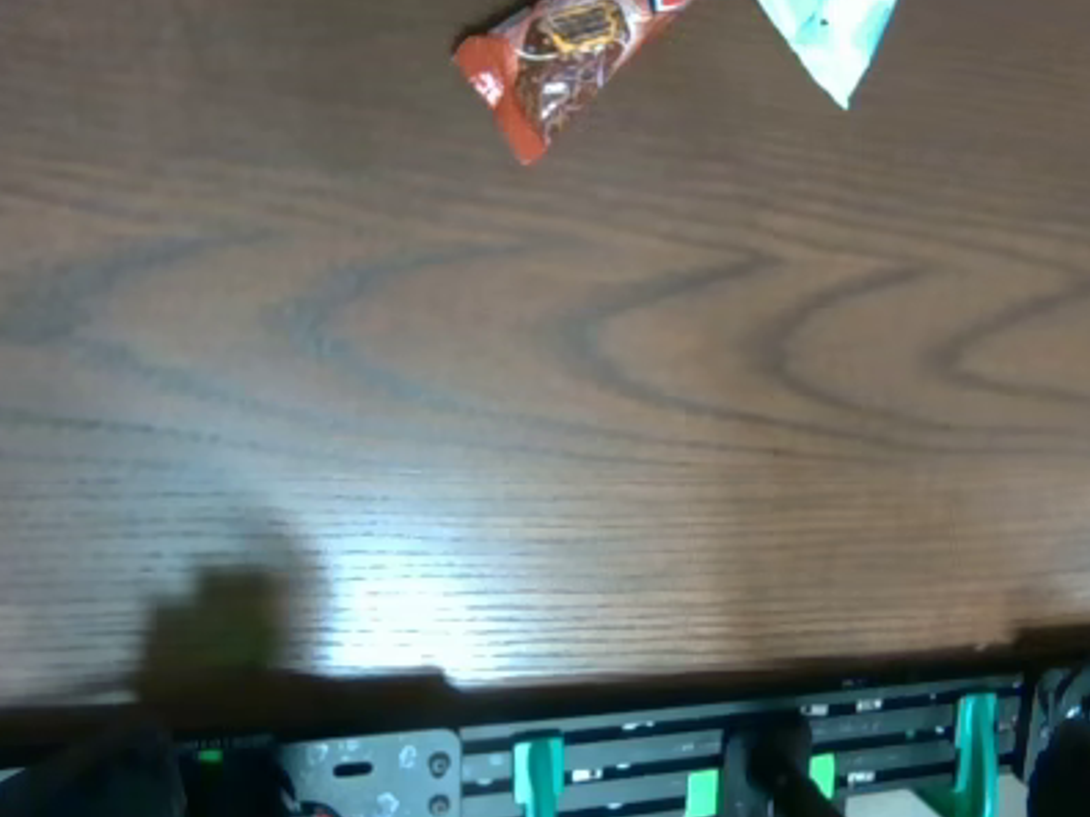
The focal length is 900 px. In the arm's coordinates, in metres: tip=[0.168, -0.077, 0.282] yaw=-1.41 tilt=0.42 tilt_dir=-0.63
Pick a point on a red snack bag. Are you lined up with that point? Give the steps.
Red snack bag: pixel (538, 64)
Spot straight below the gripper: (384, 422)
Gap right in the image: about 0.061 m
Gap up in the image: about 0.142 m
Image right, in the arm's axes = (cos(yaw), sin(yaw)) = (cos(-1.41), sin(-1.41)) = (0.160, -0.987)
Image up, in the arm's axes = (-sin(yaw), cos(yaw)) = (0.987, 0.160)
Move = gap right * image right + gap up * image up = 0.061 * (0.160, -0.987) + 0.142 * (0.987, 0.160) = (0.150, -0.037) m
Target = tip + move = (0.168, -0.077) + (0.150, -0.037) = (0.318, -0.114) m
Distance to move = sqrt(0.150^2 + (-0.037)^2) = 0.154 m
Lined up (within 0.02 m)? 0.154 >= 0.02, so no
